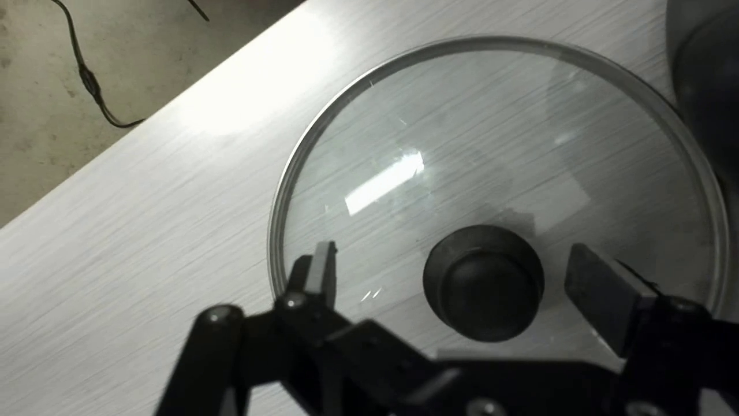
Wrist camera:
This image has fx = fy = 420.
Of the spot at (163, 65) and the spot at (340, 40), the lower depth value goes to the spot at (340, 40).
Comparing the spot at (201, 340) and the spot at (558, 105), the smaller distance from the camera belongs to the spot at (201, 340).
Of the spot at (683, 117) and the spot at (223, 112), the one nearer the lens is the spot at (683, 117).
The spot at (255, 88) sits 24.9 centimetres from the camera.
